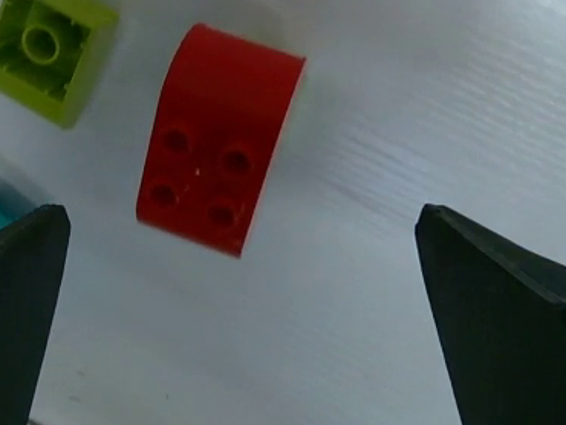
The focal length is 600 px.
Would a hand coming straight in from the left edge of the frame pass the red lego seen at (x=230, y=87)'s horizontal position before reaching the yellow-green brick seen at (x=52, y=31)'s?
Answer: No.
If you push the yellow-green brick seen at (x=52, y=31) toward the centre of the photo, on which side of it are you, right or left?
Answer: Left.
